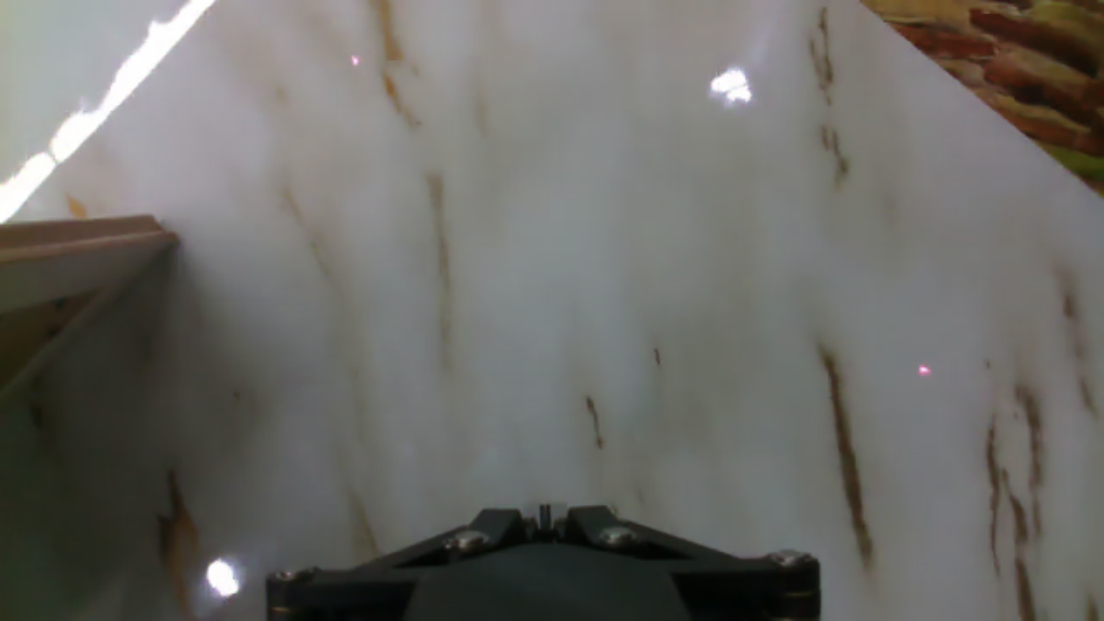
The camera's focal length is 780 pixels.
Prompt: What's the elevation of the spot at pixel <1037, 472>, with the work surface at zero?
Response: Its height is 0 millimeters.

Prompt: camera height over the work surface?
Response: It's 316 millimeters up.

